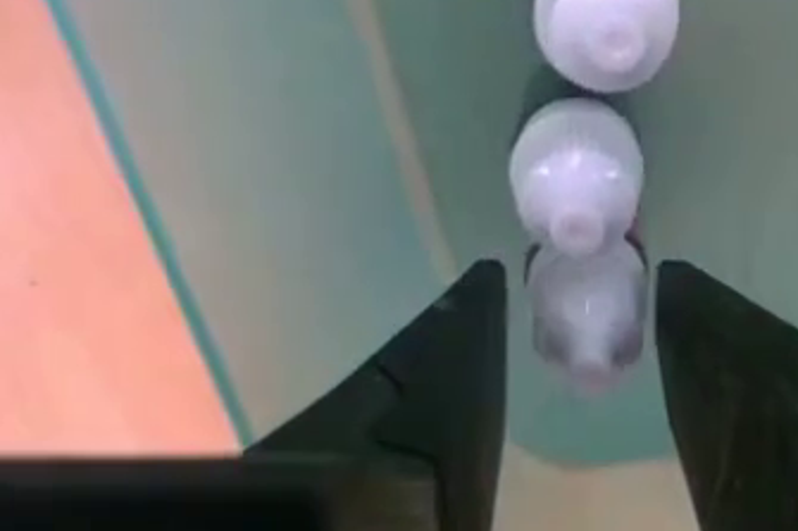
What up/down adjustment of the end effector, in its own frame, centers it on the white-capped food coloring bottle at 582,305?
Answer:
0.4 cm up
